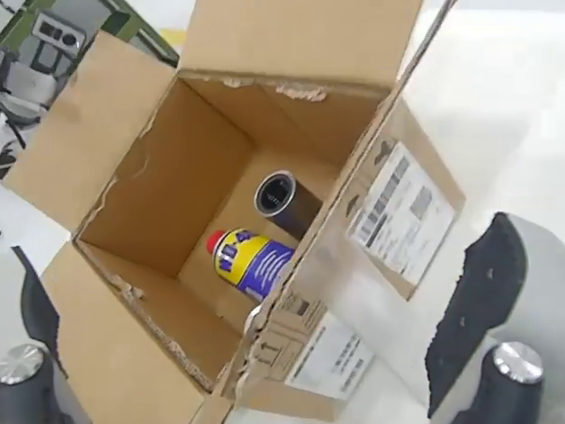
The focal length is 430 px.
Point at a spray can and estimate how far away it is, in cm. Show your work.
Location: (248, 259)
Edge pixels: (228, 281), (259, 234)
Span in pixels = √((259 − 228)² + (281 − 234)²) = 56 px
Actual span ≈ 5.9 cm
Distance from the camera = focal length × actual span ÷ span in pixels = 430 × 5.9 ÷ 56 = 45.3 cm
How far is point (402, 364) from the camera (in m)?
0.360
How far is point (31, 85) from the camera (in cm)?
52.1
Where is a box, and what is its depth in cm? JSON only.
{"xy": [148, 157], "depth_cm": 51.8}
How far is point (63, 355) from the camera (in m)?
0.379
